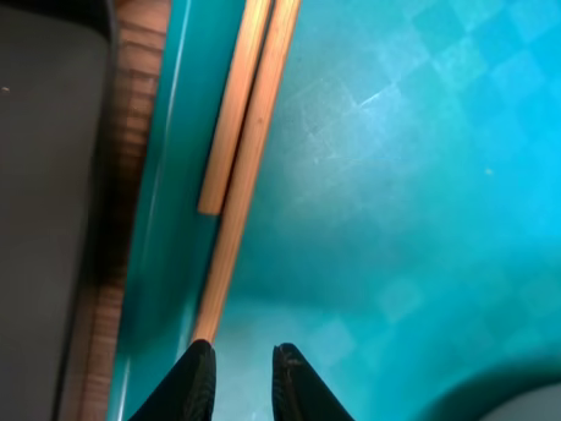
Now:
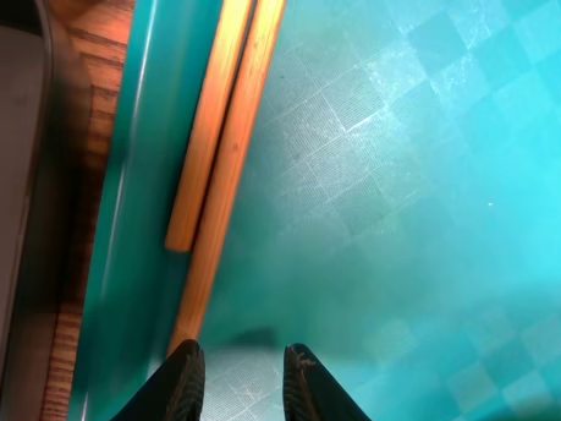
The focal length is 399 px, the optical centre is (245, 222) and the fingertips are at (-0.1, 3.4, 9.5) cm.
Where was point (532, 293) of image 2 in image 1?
[527, 254]
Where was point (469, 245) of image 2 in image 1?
[469, 210]
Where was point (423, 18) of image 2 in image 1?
[425, 5]
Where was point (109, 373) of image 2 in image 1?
[148, 334]
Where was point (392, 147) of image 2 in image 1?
[399, 120]
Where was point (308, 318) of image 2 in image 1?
[323, 278]
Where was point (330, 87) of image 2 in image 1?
[343, 67]
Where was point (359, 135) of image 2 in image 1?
[369, 110]
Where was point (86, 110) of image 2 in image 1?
[128, 91]
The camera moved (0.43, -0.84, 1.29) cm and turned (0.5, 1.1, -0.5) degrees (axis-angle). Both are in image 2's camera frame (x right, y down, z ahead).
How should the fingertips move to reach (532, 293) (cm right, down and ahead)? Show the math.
In image 1: (527, 254)
Lens distortion: small
Without the rotation = (527, 254) rotated by (-0.5, -1.1, 0.5) degrees = (516, 259)
Shift in y = 259 - 293 = -34 px
Pixels from centre = 259 - 222 = 37 px
Depth = (focal length × move down - pixels from centre × move ahead) / shift = (399 × (-0.84) - 37 × 1.29) / (-34) = (-335.16 - 47.73) / (-34) = -382.89 / (-34) = 11.3 cm
Right of the camera = (x - centre x) × depth / focal length = (532 - 245) × 11.3 / 399 = 8.1 cm
Down from the camera = (y - centre y) × depth / focal length = (293 - 222) × 11.3 / 399 = 2.0 cm
From the fingertips = (right, down, depth) - fingertips = (8.1, 2.0, 11.3) - (-0.1, 3.4, 9.5) = (8.2, -1.4, 1.8) cm
Between the fingers? no
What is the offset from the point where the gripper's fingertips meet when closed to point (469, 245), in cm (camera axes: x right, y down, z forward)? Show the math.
In image 1: (469, 210)
Lens distortion: small
Without the rotation = (469, 210) rotated by (-0.5, -1.1, 0.5) degrees = (459, 215)
Shift in y = 215 - 245 = -30 px
Pixels from centre = 215 - 222 = -7 px
Depth = (focal length × move down - pixels from centre × move ahead) / shift = (399 × (-0.84) - (-7) × 1.29) / (-30) = (-335.16 - (-9.03)) / (-30) = -326.13 / (-30) = 10.9 cm
Right of the camera = (x - centre x) × depth / focal length = (469 - 245) × 10.9 / 399 = 6.1 cm
Down from the camera = (y - centre y) × depth / focal length = (245 - 222) × 10.9 / 399 = 0.6 cm
From the fingertips = (right, down, depth) - fingertips = (6.1, 0.6, 10.9) - (-0.1, 3.4, 9.5) = (6.2, -2.8, 1.4) cm
Between the fingers? no
